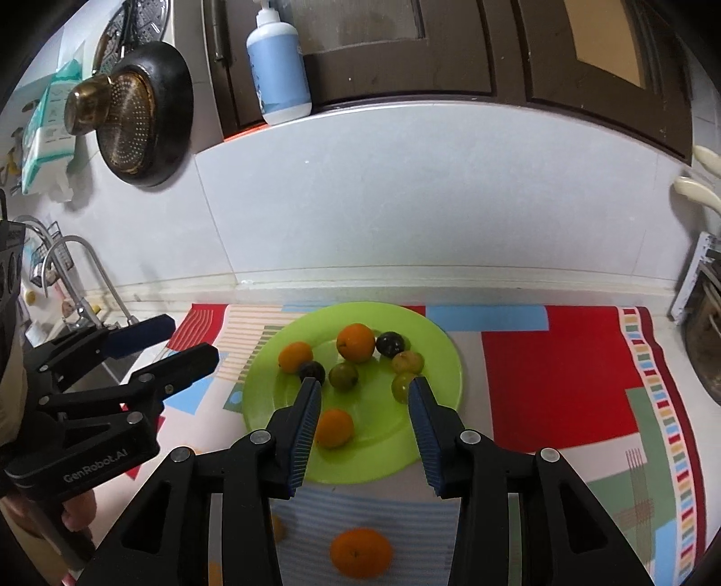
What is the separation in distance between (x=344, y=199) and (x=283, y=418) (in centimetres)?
25.2

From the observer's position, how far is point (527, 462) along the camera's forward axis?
66 mm

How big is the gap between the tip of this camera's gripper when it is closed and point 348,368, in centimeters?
13.5

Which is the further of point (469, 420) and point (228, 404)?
point (228, 404)

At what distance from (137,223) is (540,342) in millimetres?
631

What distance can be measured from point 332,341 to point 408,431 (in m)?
0.145

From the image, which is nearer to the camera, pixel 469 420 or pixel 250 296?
pixel 469 420

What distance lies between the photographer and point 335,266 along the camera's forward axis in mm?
345

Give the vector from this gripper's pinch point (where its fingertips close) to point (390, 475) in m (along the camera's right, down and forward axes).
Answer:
(0.020, 0.098, 0.068)

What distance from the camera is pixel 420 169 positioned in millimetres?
251

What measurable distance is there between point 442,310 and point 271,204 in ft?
0.790

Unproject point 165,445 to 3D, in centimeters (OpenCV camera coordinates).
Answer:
(-22.5, 15.2, 22.6)

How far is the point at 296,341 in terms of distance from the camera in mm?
288

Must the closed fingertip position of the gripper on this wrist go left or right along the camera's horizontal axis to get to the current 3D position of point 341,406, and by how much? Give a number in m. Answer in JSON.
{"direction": "left", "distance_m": 0.023}

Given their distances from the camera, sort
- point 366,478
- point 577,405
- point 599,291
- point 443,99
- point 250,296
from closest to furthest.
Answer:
point 366,478 → point 577,405 → point 443,99 → point 599,291 → point 250,296

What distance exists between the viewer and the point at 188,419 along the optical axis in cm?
25.5

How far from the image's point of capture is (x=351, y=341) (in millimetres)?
274

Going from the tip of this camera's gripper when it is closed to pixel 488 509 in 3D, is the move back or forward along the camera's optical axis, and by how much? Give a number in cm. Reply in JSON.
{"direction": "back", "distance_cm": 8.0}

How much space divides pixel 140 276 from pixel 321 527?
55.7cm

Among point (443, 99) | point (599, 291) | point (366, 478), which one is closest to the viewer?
point (366, 478)

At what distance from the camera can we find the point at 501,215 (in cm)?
26.3

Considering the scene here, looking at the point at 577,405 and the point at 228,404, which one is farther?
the point at 228,404

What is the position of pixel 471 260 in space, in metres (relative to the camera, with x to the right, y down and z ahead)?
(0.125, -0.058, 0.306)

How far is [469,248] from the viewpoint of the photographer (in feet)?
0.971

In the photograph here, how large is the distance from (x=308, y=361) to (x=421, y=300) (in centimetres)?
15.3

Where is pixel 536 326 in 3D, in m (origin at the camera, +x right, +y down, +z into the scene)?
(0.206, 0.020, 0.286)

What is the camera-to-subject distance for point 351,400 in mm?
258
